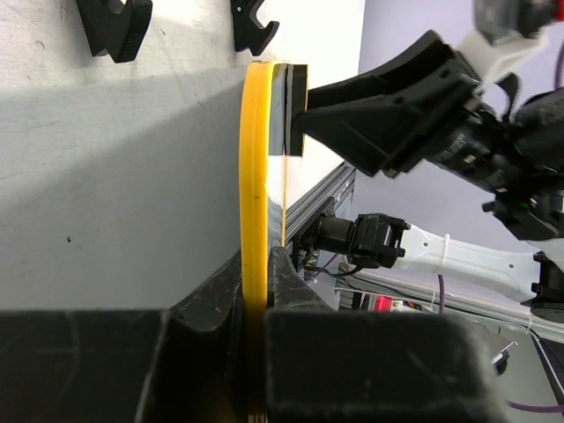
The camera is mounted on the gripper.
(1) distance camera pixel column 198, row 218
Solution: 0.292 m.
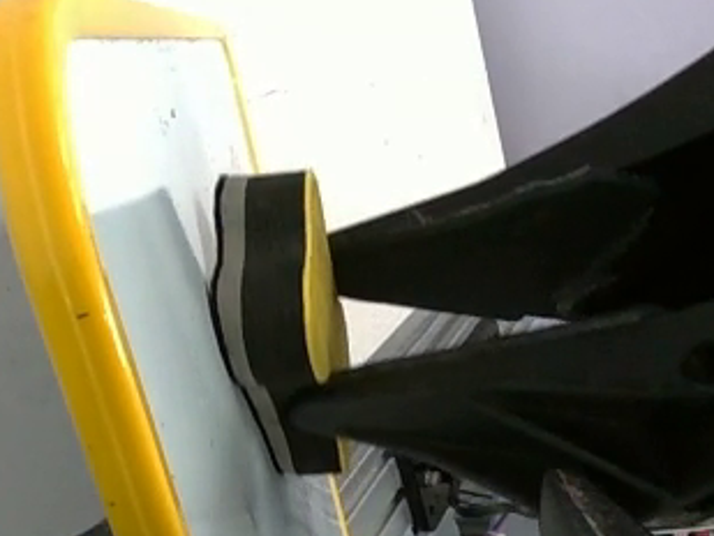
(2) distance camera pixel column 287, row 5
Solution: 0.496 m.
